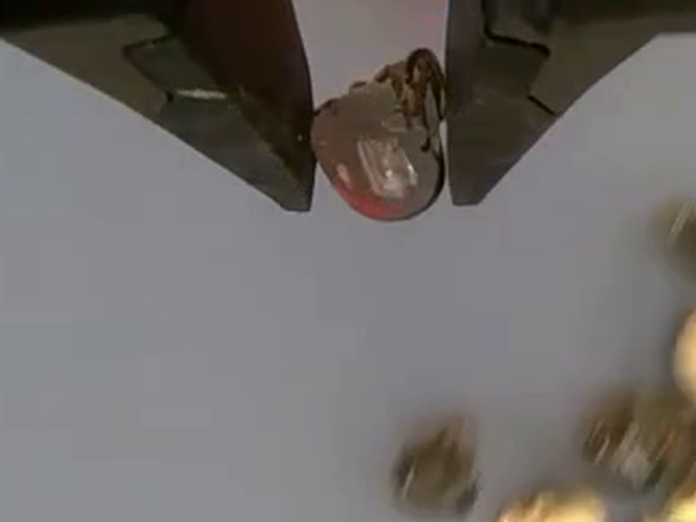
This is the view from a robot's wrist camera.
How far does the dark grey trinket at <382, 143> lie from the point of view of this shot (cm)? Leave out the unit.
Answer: 9.7
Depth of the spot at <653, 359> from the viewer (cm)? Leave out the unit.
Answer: 16.9
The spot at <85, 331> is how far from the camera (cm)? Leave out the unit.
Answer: 19.3
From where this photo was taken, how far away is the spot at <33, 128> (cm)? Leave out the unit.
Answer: 20.2
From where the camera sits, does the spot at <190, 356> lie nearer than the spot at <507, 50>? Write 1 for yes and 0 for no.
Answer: 0
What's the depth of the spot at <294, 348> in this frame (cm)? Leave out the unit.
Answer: 18.4
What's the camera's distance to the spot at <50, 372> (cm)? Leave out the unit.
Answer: 19.3
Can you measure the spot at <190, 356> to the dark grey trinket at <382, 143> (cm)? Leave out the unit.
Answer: 11.0
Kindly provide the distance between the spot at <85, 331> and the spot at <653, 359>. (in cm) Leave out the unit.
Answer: 14.7
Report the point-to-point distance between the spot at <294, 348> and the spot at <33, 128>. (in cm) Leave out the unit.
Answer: 9.2
